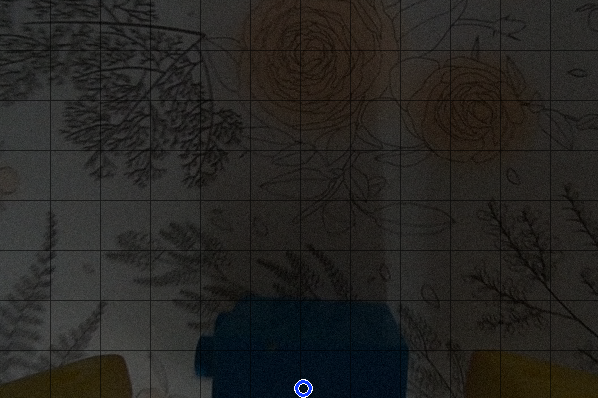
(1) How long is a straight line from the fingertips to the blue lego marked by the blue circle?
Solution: About 0.8 centimetres
